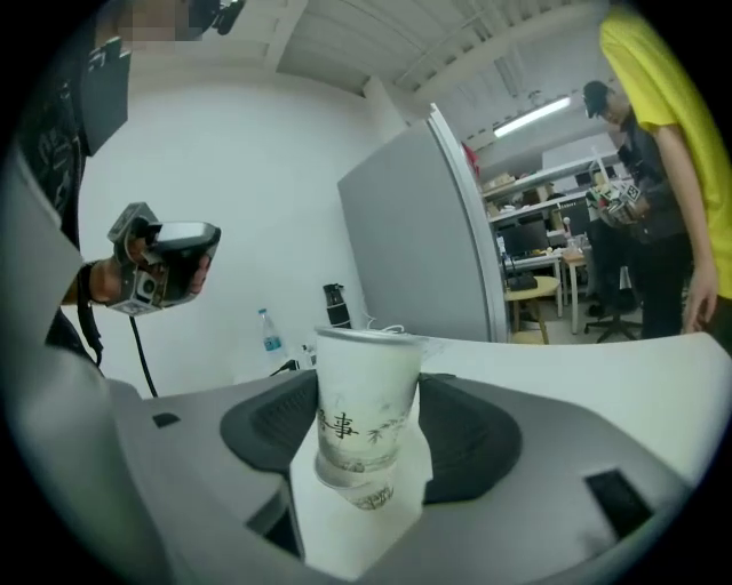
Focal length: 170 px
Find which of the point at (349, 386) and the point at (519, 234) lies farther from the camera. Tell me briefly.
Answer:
Farther: the point at (519, 234)
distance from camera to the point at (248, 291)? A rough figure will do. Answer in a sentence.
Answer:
Its depth is about 608 millimetres.
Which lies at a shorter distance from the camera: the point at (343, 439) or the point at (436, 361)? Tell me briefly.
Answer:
The point at (343, 439).
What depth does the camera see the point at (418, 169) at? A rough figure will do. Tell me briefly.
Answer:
Close to 502 millimetres.
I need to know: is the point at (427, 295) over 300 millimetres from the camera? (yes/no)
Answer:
yes
